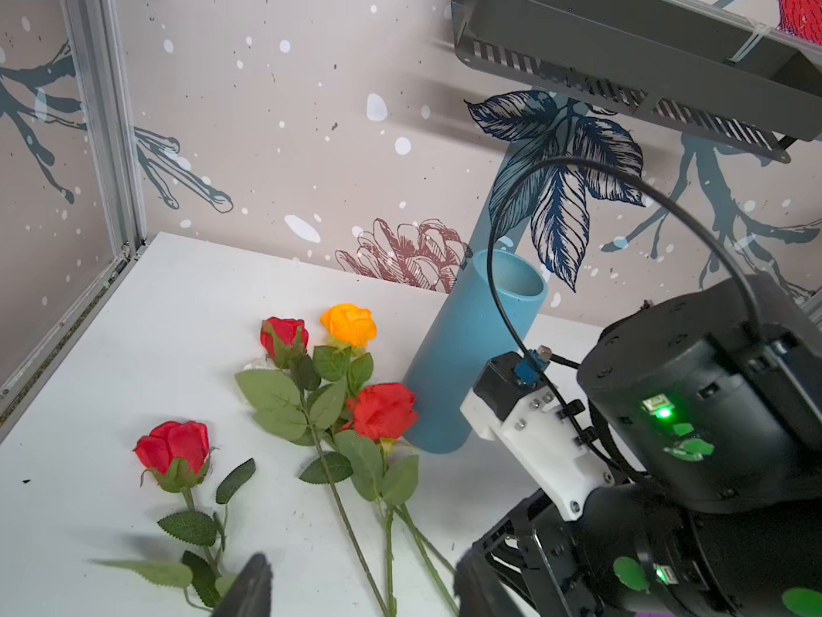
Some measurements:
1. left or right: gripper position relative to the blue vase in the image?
left
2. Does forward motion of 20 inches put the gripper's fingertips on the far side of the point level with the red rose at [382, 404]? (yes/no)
yes
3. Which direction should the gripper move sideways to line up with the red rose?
right
